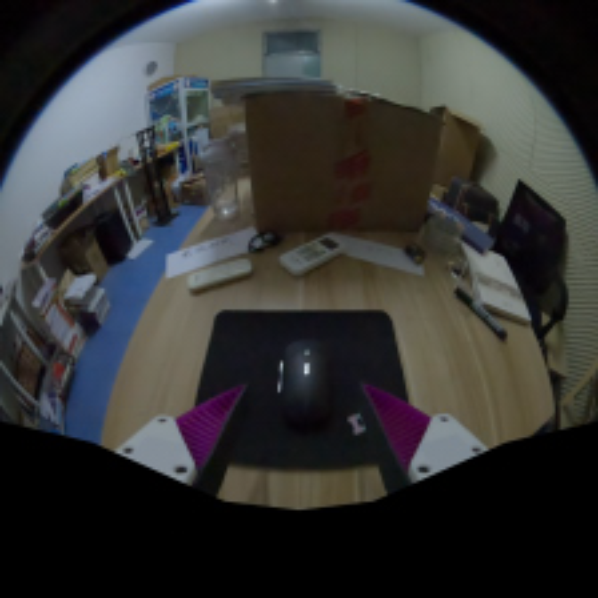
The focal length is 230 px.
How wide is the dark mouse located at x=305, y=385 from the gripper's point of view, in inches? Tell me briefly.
Probably around 2.0 inches.

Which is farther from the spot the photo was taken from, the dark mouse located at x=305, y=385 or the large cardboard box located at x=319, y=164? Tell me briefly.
The large cardboard box is further.

